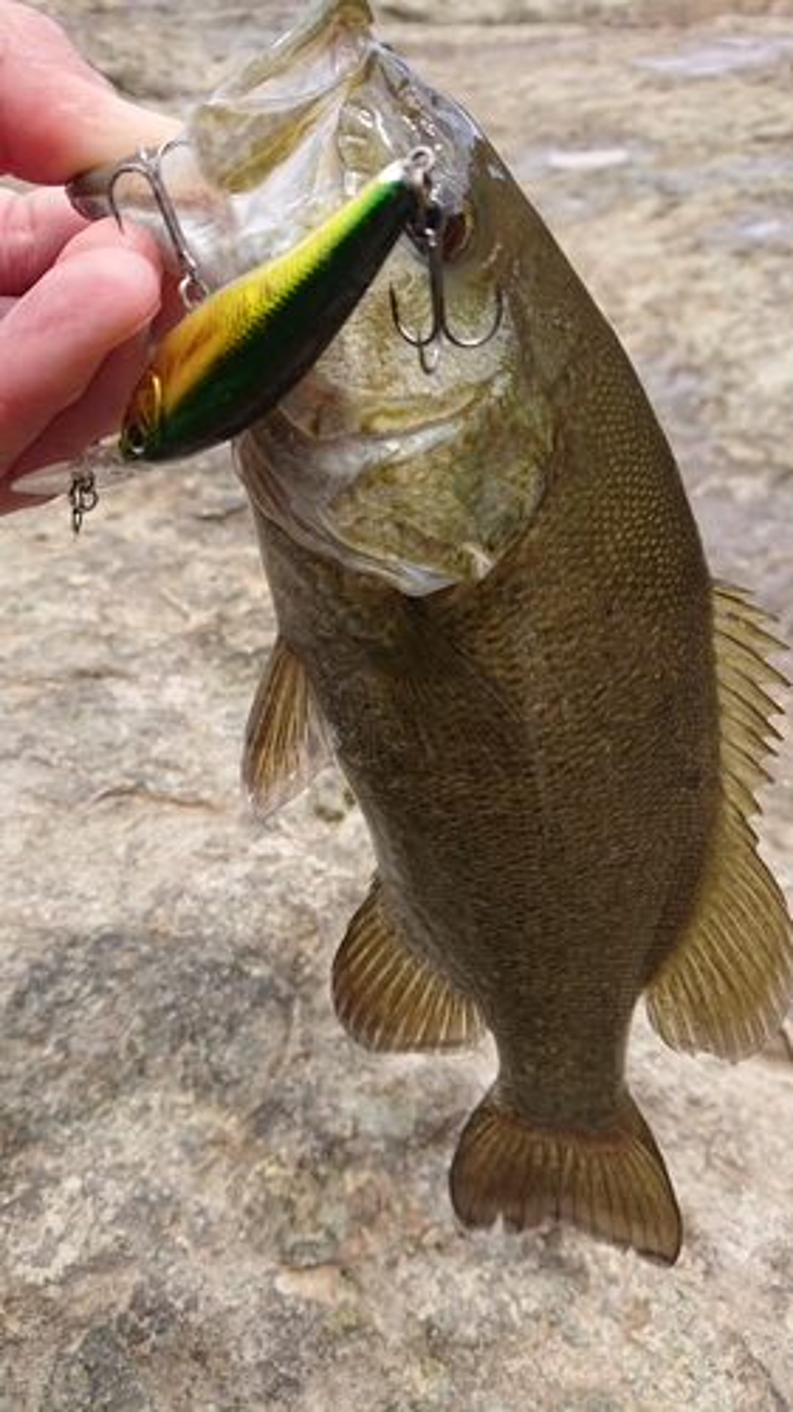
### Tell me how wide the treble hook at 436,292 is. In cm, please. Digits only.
1.6

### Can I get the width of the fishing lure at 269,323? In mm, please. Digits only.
15

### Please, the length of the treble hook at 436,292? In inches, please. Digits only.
1.1

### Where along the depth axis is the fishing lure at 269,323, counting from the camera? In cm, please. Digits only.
24.8

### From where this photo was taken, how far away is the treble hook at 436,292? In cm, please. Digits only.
27.6

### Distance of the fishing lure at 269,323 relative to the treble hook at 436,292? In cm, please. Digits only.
3.8

